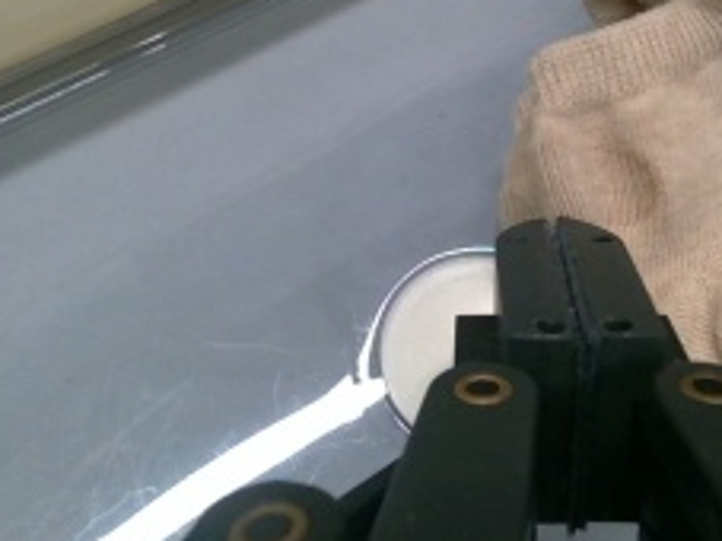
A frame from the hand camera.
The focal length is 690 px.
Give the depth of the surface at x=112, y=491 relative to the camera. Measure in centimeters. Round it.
12 cm
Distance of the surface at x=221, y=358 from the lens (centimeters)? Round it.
13 cm
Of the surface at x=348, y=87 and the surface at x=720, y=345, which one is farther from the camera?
The surface at x=348, y=87
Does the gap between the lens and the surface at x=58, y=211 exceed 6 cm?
Yes
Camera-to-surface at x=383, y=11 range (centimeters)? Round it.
16 cm
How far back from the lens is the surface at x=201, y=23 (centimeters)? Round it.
16 cm
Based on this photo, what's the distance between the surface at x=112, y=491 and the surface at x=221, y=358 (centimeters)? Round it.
3 cm
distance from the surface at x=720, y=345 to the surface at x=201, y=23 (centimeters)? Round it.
13 cm
